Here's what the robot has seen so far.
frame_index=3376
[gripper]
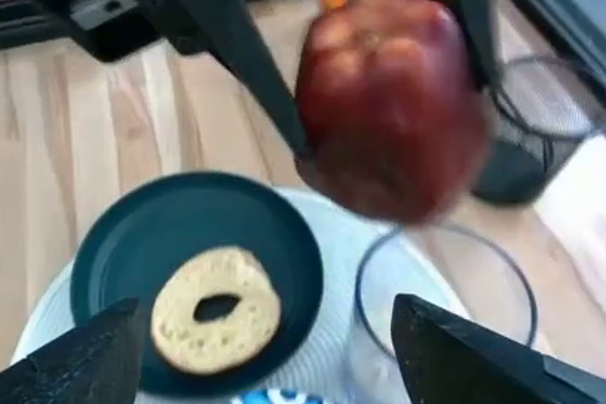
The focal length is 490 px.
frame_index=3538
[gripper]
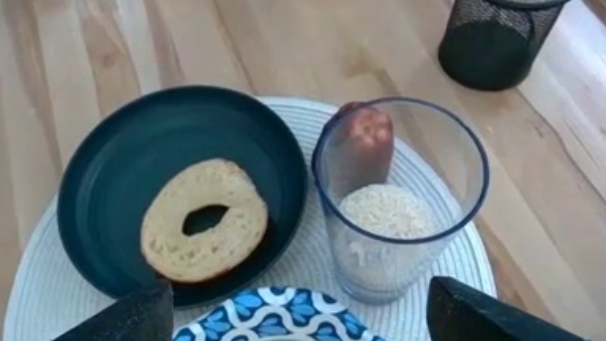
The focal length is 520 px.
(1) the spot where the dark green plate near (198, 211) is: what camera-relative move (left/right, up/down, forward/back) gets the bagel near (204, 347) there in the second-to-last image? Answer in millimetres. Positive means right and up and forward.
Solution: (-10, 103, 71)
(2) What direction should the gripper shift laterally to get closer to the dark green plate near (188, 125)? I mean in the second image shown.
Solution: left
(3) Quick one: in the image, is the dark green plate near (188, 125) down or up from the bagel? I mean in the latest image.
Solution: up
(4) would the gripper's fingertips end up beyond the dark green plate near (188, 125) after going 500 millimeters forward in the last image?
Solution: Yes
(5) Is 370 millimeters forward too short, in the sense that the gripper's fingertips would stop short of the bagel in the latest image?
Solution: No
